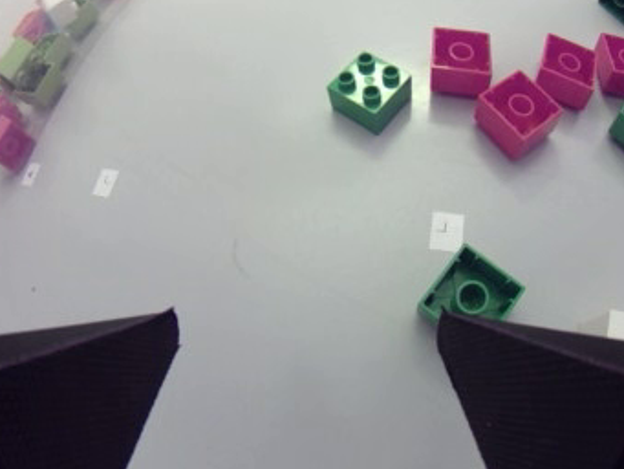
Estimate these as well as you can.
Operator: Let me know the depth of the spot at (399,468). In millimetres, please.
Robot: 153 mm.
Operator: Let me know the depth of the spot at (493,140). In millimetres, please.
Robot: 193 mm.
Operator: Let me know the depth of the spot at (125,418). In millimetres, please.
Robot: 74 mm.
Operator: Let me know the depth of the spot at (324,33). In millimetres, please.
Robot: 240 mm.
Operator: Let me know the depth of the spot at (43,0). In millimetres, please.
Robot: 221 mm.
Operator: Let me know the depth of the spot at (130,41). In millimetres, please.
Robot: 282 mm.
